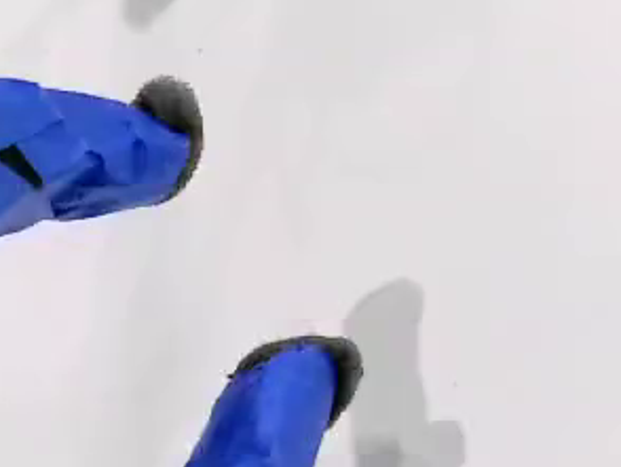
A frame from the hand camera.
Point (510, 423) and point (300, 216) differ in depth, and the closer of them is point (510, 423).
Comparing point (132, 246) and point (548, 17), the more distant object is point (132, 246).
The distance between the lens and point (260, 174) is 20cm.
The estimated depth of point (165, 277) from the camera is 22cm.
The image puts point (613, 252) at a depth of 13cm.
